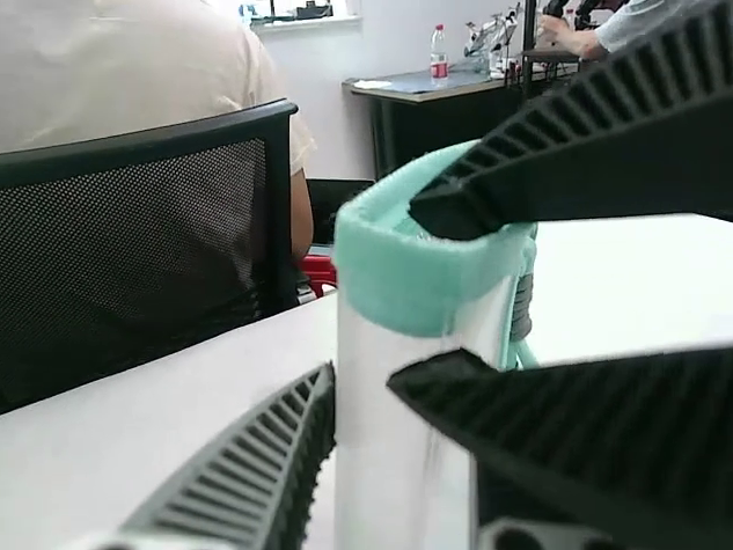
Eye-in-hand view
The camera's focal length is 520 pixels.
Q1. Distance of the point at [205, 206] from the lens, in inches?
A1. 23.2in or so.

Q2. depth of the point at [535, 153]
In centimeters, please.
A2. Around 8.4cm.

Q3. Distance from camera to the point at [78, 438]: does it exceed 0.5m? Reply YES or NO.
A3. NO

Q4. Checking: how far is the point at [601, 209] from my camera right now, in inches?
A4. 3.2in, roughly.

